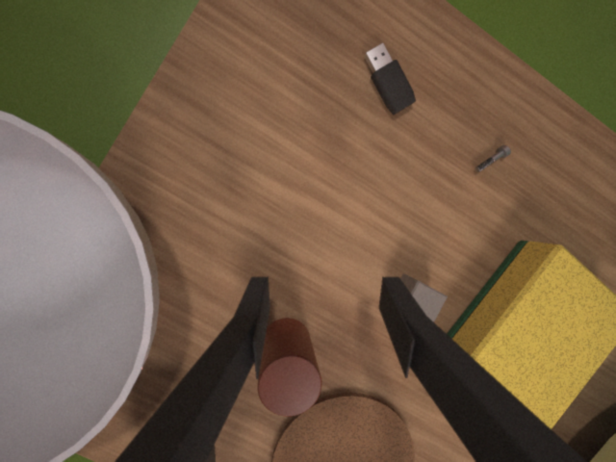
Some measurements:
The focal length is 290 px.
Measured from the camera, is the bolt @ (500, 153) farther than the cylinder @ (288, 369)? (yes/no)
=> Yes
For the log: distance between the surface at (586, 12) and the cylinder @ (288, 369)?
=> 287 millimeters
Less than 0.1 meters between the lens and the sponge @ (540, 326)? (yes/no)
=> No
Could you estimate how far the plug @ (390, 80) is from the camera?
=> 172 millimeters
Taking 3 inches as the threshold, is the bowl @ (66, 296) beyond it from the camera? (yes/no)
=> Yes
